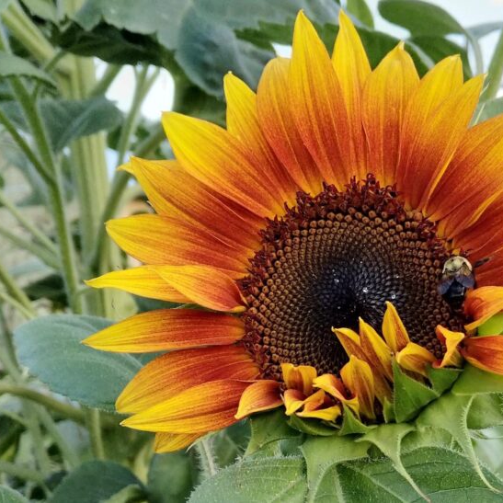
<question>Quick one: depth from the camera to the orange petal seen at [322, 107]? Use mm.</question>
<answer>382 millimetres.</answer>
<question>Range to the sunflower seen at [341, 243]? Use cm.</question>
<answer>41.1 centimetres.</answer>
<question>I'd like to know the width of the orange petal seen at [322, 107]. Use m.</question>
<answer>0.015 metres.</answer>
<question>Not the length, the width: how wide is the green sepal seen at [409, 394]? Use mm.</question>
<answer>12 millimetres.</answer>
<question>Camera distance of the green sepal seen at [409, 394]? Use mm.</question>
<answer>344 millimetres.</answer>
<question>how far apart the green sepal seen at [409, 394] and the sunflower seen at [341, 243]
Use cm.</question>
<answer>8.2 centimetres.</answer>
